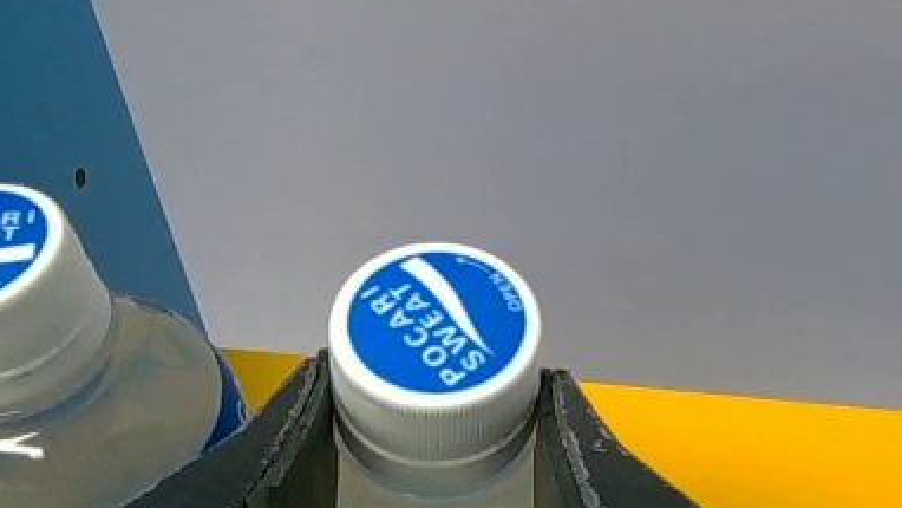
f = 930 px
How distant is the bottle at column 69, row 395 from the gripper fingertips? Report lengths in cm. Roughly is fine. Answer in JSON. -> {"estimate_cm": 6}
How far does the camera sit from the blue label at column 435, row 317? Report lengths in cm. Roughly is fine. Answer in JSON. -> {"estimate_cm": 13}
